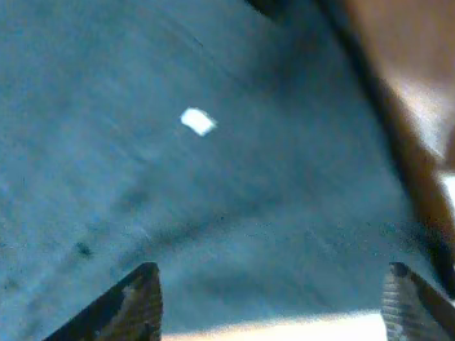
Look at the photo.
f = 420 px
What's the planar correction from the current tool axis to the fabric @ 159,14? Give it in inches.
1.5 in to the left, 2.0 in up.

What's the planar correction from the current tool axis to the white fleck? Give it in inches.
1.1 in to the left, 0.6 in up.

